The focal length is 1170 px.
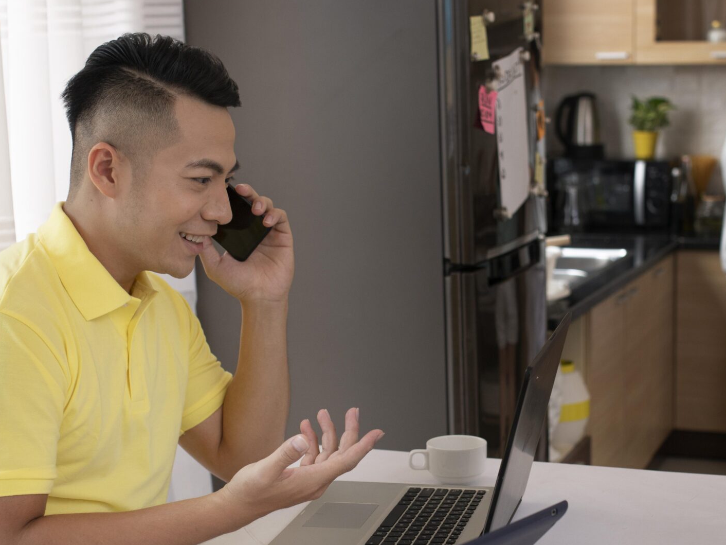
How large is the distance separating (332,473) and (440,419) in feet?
4.10

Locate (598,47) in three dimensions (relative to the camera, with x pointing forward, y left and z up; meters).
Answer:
(4.39, -0.89, 0.86)

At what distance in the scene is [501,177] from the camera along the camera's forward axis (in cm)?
254

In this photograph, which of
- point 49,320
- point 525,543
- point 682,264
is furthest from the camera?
point 682,264

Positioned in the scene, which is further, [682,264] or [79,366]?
[682,264]

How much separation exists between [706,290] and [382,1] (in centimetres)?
227

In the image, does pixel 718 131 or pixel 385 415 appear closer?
pixel 385 415

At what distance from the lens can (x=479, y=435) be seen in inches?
99.2

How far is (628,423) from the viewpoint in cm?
367

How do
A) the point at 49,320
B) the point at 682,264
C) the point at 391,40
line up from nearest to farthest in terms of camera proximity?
the point at 49,320 → the point at 391,40 → the point at 682,264

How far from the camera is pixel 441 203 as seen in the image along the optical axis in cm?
237

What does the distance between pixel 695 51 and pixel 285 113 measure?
237cm

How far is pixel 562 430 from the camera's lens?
294cm

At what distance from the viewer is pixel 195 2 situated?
8.15 ft

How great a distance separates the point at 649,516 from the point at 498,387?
116cm

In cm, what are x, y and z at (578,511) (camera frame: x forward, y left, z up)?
(144, -27, -30)

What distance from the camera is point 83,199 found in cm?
143

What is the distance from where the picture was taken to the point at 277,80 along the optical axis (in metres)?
2.41

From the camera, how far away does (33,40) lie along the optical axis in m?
2.08

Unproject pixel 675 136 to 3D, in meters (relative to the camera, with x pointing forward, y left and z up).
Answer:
(4.70, -1.28, 0.56)

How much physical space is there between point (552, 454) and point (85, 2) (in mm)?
1540

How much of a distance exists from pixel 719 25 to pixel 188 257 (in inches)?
131
